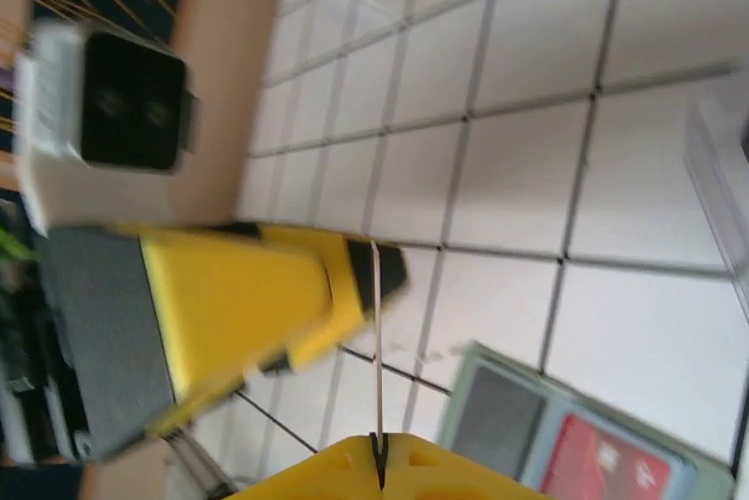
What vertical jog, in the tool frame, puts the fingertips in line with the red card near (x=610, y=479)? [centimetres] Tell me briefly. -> The gripper should go 12.2 centimetres down.
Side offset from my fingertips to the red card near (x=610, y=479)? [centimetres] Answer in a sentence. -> Seen from the wrist camera, the red card near (x=610, y=479) is offset from the fingertips by 11.6 centimetres right.
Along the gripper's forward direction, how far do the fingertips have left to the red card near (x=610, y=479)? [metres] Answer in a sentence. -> In the pointing direction, the distance still to close between the jaws and the red card near (x=610, y=479) is 0.105 metres.
